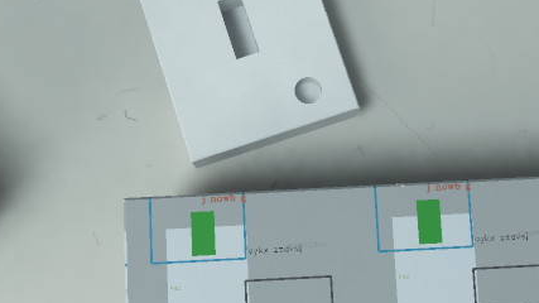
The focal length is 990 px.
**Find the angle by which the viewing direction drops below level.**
79 deg

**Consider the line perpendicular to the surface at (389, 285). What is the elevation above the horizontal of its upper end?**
90 deg

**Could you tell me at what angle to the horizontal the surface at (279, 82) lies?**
0 deg

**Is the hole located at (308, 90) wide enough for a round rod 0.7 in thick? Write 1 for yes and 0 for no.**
0

